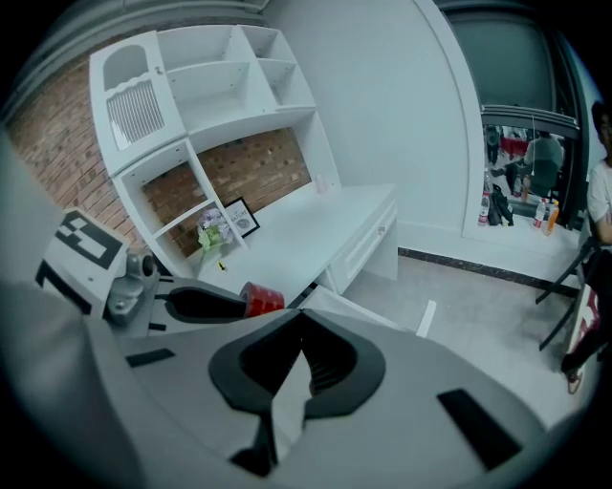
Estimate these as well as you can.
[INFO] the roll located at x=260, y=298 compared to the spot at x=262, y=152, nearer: the roll located at x=260, y=298
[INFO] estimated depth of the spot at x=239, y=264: 20.1 inches
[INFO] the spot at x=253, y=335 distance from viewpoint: 2.5 inches
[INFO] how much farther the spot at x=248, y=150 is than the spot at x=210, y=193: 12.0 inches
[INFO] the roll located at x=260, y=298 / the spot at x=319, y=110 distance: 51.6 inches
